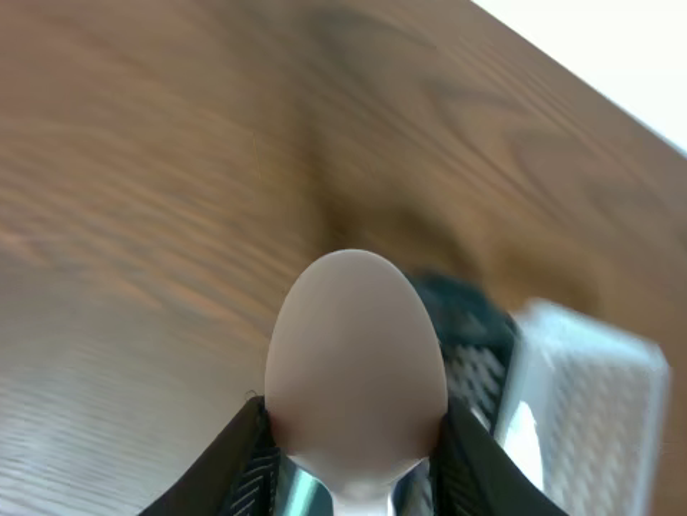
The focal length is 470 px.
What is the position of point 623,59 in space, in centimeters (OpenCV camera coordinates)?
(26.8, -19.0, 43.8)

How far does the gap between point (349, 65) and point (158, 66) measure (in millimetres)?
145

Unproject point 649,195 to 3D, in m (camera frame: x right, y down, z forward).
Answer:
(0.324, -0.066, 0.485)

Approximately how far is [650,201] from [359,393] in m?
0.52

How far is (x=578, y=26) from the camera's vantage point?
0.42 m

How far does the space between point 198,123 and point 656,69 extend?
42.6 centimetres

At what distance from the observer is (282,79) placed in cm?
35.3

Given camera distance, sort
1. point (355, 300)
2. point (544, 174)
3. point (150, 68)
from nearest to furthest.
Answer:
point (355, 300), point (150, 68), point (544, 174)

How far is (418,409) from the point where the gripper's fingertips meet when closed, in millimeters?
16

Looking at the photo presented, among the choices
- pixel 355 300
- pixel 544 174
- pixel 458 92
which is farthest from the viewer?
pixel 544 174

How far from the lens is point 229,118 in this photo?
337 mm

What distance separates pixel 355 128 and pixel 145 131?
0.16 metres

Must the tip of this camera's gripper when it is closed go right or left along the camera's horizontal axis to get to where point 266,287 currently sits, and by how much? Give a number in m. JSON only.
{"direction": "left", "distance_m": 0.055}

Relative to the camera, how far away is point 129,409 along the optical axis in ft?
0.99

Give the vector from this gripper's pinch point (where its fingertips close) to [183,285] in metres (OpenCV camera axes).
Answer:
(-0.109, -0.015, 0.222)

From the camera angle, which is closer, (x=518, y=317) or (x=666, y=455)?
(x=518, y=317)

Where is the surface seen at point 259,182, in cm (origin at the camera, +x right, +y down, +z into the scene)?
(-6.1, -5.5, 34.1)

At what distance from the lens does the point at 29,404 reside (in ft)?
0.92

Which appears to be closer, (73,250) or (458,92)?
(73,250)

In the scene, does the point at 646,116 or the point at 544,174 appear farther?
the point at 646,116

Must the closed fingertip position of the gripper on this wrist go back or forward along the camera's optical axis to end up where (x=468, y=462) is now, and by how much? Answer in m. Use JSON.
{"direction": "back", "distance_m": 0.029}

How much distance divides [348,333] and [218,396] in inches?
10.26

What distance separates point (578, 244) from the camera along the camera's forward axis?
1.463 feet

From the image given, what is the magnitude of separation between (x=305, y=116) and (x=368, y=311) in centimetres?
29.6

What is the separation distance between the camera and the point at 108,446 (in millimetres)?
295

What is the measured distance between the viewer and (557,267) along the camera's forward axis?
434mm

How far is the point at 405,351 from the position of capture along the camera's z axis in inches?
3.53
